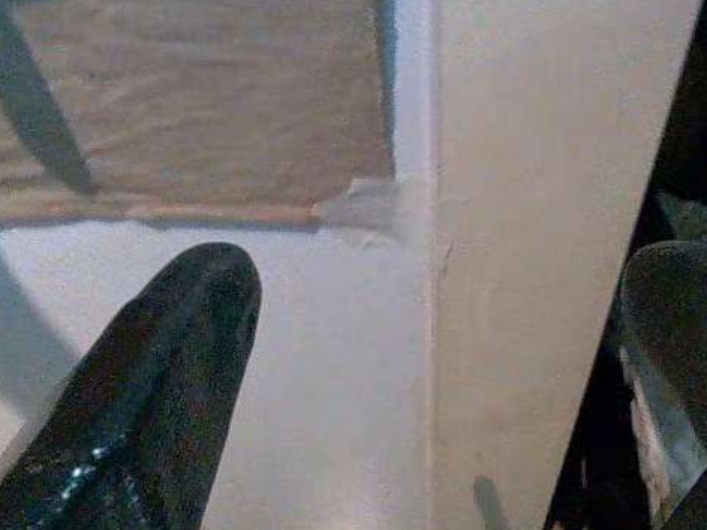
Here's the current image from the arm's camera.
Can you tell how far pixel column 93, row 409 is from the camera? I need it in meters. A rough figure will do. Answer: 0.06 m
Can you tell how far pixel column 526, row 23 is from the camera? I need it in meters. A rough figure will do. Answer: 0.21 m
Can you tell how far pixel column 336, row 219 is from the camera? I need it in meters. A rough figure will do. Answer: 0.31 m
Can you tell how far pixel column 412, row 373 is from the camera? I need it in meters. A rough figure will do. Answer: 0.40 m
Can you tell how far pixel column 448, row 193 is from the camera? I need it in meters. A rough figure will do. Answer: 0.28 m
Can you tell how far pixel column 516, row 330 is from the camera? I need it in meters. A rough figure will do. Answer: 0.35 m
